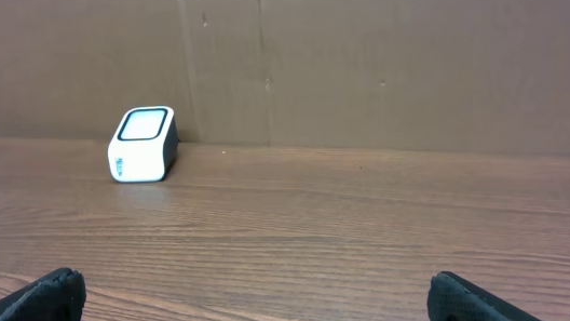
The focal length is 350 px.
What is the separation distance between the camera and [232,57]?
0.604 meters

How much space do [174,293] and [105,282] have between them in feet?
0.261

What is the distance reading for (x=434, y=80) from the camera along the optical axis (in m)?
0.554

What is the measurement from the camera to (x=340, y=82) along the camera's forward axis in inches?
23.06

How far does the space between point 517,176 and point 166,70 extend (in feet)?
1.961

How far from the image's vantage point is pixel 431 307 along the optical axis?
9.9cm

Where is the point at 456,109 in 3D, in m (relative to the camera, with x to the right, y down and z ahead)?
(0.268, -0.080, 0.567)

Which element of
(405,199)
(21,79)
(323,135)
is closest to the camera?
(405,199)

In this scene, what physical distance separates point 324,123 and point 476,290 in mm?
549

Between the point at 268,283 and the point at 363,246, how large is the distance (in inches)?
4.51

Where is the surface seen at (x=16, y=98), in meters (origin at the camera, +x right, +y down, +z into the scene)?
(-0.623, -0.143, 0.767)

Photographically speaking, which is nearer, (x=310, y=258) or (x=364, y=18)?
(x=310, y=258)

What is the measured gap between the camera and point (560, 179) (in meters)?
0.501

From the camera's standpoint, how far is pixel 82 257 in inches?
15.25

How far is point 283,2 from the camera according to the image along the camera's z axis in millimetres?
548

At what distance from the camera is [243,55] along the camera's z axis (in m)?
0.599

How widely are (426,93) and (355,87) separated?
0.361ft

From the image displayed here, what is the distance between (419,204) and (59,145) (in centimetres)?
70.6

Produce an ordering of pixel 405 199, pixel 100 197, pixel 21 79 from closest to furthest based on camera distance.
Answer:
pixel 405 199 → pixel 100 197 → pixel 21 79

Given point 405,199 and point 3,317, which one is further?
point 405,199

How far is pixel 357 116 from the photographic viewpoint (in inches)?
23.82

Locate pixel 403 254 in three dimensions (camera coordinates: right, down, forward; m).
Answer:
(0.124, 0.099, 0.378)

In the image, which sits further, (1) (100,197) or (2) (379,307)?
(1) (100,197)
